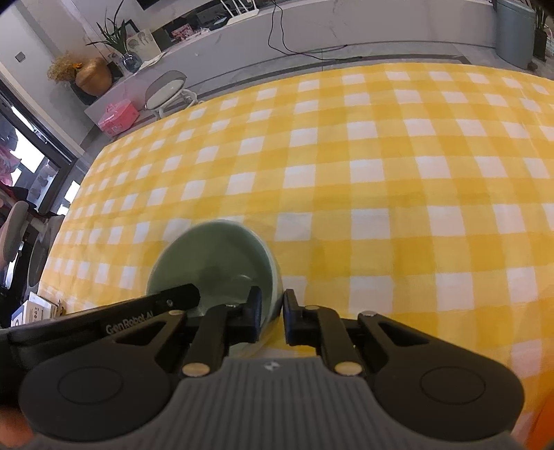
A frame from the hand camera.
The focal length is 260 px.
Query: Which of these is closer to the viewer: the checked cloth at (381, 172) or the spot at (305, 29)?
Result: The checked cloth at (381, 172).
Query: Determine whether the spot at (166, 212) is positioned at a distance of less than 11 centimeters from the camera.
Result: No.
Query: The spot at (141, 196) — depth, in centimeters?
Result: 31.4 centimeters.
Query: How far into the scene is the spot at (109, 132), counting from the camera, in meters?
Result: 1.584 meters.
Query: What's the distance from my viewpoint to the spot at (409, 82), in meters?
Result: 0.244 meters.
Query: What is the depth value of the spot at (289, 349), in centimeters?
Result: 15.7 centimeters.
